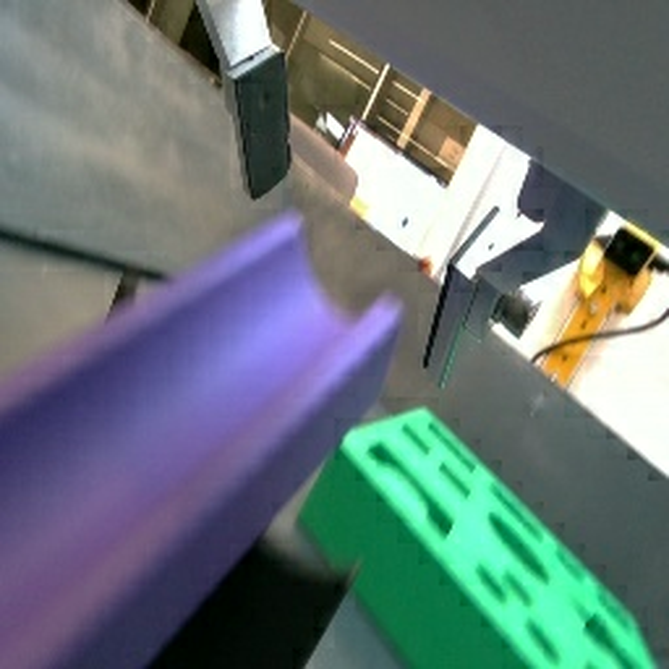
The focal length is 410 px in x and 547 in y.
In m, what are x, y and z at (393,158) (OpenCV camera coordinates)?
(0.525, -1.046, 3.218)

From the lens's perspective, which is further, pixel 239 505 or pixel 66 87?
pixel 66 87

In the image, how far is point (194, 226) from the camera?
441 mm

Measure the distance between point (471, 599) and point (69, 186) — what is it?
1.159 feet

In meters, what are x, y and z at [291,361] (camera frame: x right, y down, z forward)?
(-0.013, 0.007, 0.145)

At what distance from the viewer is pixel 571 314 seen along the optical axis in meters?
0.54

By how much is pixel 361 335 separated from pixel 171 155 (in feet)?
1.22

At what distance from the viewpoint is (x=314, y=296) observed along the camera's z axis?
6.53 inches

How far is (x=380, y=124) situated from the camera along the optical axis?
3.73m

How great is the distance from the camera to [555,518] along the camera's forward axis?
0.46 m

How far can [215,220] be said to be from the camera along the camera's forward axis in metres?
0.47

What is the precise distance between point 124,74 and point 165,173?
0.07 meters

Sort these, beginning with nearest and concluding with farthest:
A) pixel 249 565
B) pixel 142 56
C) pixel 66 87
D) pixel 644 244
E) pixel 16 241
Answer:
pixel 249 565
pixel 16 241
pixel 66 87
pixel 142 56
pixel 644 244

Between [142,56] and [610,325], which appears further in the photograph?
[610,325]

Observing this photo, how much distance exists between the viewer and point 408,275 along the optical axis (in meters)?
0.57

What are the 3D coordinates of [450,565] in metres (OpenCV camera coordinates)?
(0.066, 0.093, 0.216)

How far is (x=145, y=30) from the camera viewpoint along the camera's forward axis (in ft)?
1.38

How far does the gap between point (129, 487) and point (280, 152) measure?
104mm

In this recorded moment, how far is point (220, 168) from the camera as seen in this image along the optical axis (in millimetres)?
500

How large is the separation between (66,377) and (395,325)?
0.10 metres

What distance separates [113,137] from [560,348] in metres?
0.55

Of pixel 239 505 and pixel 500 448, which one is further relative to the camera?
pixel 500 448

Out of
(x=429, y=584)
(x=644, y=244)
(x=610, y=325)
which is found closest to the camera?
(x=429, y=584)
